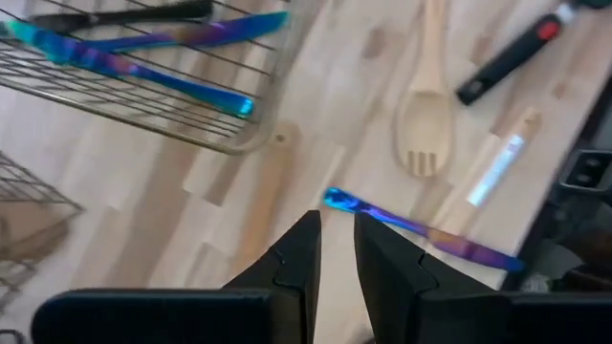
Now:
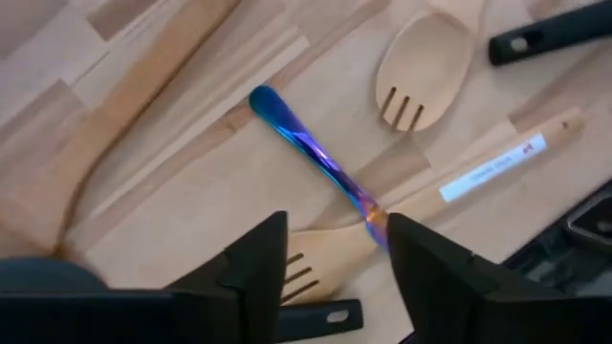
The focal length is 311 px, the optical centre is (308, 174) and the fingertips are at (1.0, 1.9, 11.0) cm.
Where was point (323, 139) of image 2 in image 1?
[379, 202]
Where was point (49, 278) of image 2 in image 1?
out of view
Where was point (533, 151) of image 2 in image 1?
[516, 147]
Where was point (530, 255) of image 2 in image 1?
[546, 210]
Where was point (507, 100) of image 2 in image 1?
[484, 122]
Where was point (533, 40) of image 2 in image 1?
[483, 81]
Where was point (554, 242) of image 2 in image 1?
[557, 196]
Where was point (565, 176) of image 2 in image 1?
[544, 151]
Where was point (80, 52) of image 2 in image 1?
[209, 220]
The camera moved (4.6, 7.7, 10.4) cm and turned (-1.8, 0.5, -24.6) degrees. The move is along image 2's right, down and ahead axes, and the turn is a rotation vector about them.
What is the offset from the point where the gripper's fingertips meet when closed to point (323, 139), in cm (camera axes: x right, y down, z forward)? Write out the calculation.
In image 1: (379, 202)
Lens distortion: small
With the camera's turn undone = (379, 202) rotated by (1.8, -0.5, 24.6) degrees = (360, 219)
Disparity in y = 219 - 139 = 80 px
Pixels from centre = 219 - 174 = 45 px
Depth = (focal length * move down - pixels from centre * move ahead) / disparity = (311 * 7.7 - 45 * 10.4) / 80 = (2394.7 - 468) / 80 = 1926.7 / 80 = 24.1 cm
Right of the camera = (x - centre x) * depth / focal length = (323 - 308) * 24.1 / 311 = 1.2 cm
Down from the camera = (y - centre y) * depth / focal length = (139 - 174) * 24.1 / 311 = -2.7 cm
From the fingertips = (right, down, depth) - fingertips = (1.2, -2.7, 24.1) - (1.0, 1.9, 11.0) = (0.2, -4.6, 13.1) cm
Is that point where the fingertips would close? no
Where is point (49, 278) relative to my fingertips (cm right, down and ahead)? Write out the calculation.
In image 1: out of view, so can't triangulate
Estimated depth ≈ 21.3 cm
Right of the camera ≈ -18.0 cm
Down from the camera ≈ 7.3 cm
From the fingertips = (right, down, depth) - fingertips = (-18.0, 7.3, 21.3) - (1.0, 1.9, 11.0) = (-19.0, 5.4, 10.3) cm
Is that point where the fingertips would close? no
